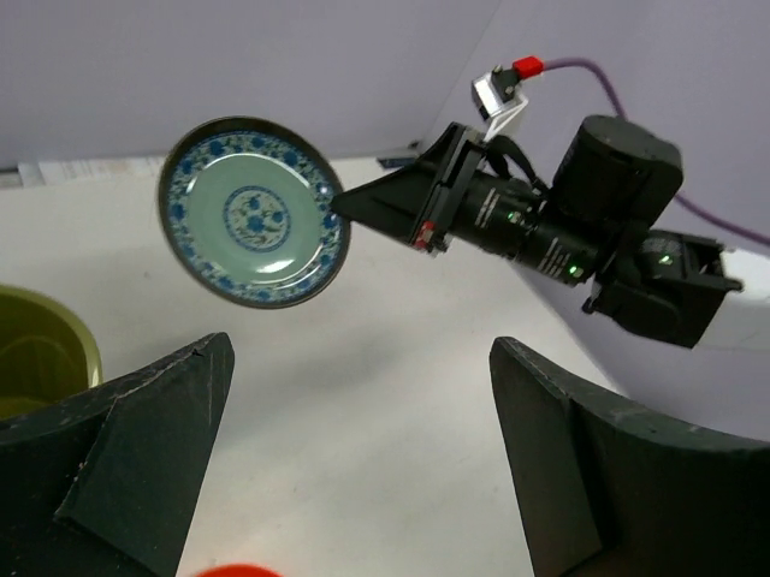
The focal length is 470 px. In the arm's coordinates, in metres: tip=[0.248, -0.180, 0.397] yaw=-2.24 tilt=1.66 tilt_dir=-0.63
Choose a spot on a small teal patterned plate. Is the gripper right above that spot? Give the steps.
Small teal patterned plate: pixel (249, 222)
Where the gripper would land: below the image
Offset right in the image ~ -0.046 m
Offset up in the image ~ 0.198 m
Image right, in the arm's axes = (cos(yaw), sin(yaw)) = (cos(-2.24), sin(-2.24)) = (-0.620, -0.784)
Image up, in the arm's axes = (-sin(yaw), cos(yaw)) = (0.784, -0.620)
Move = offset right * image right + offset up * image up = -0.046 * (-0.620, -0.784) + 0.198 * (0.784, -0.620) = (0.184, -0.087) m
New position = tip + move = (0.248, -0.180) + (0.184, -0.087) = (0.432, -0.267) m
Length of the move = sqrt(0.184**2 + (-0.087)**2) = 0.204 m
Lined up (within 0.02 m)? 0.204 >= 0.02, so no
